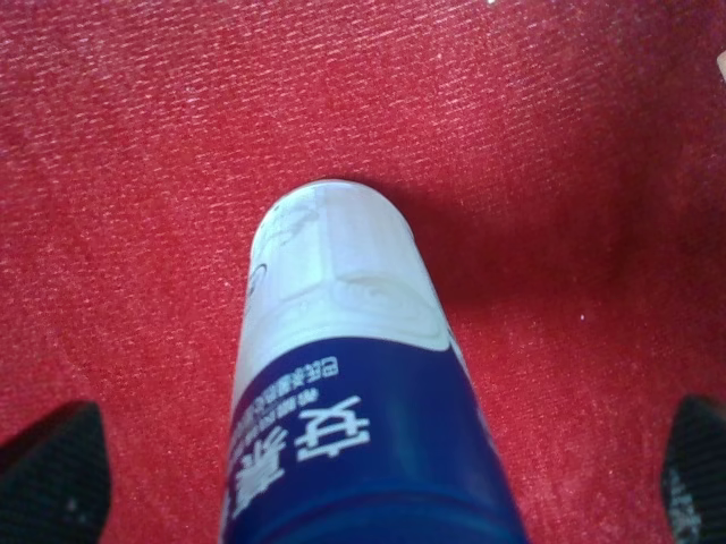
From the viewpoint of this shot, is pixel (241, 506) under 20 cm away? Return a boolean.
True
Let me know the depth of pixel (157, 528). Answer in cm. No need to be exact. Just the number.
27
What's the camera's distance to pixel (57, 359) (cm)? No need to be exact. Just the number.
23
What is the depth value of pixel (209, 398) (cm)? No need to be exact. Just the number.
25
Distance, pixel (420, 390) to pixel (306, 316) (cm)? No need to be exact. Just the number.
3
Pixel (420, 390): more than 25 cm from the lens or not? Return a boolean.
False
